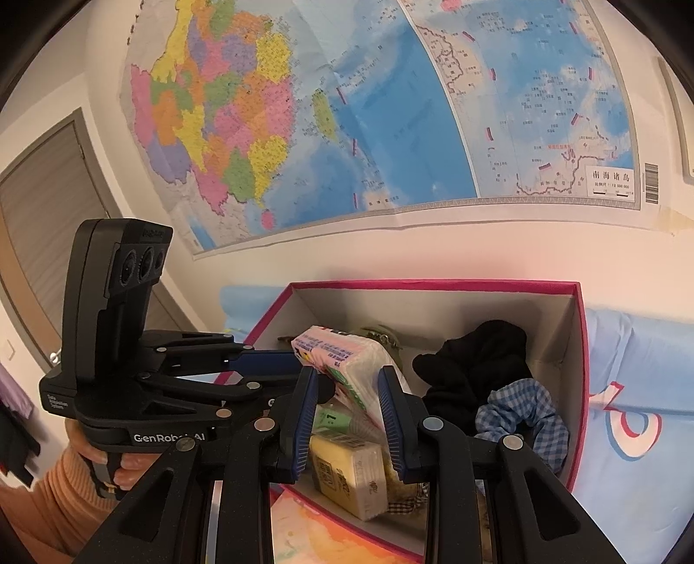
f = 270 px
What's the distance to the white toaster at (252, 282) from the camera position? I don't see a white toaster.
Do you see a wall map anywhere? yes
